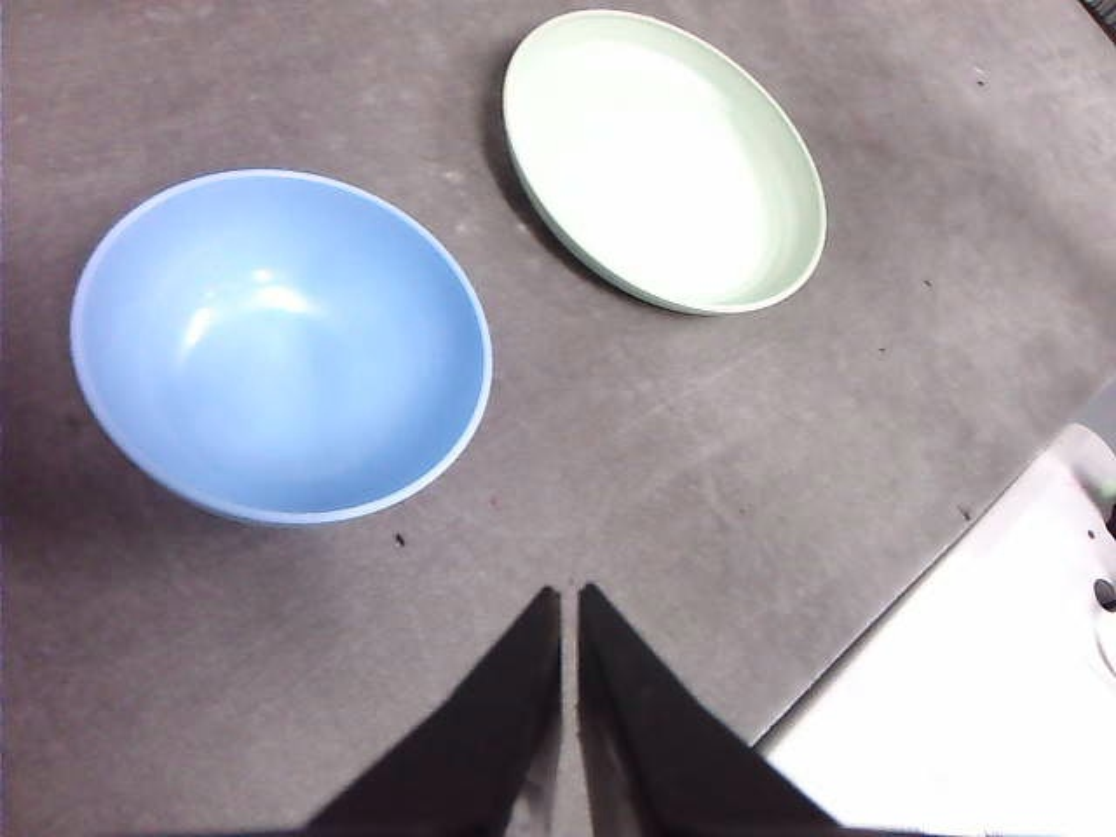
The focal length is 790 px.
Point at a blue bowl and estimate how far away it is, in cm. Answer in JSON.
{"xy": [281, 344], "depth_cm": 31.4}
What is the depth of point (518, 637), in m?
0.102
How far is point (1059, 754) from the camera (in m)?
0.407
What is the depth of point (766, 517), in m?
0.392
